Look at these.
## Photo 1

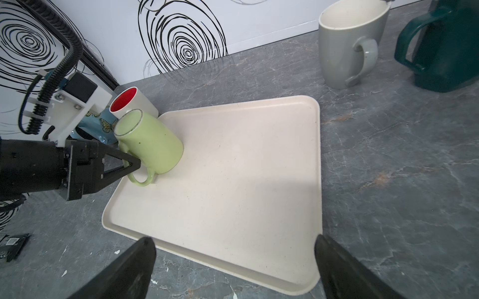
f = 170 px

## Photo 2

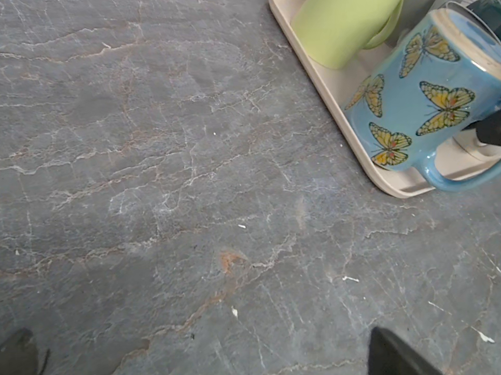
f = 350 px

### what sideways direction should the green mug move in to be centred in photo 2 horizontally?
Left

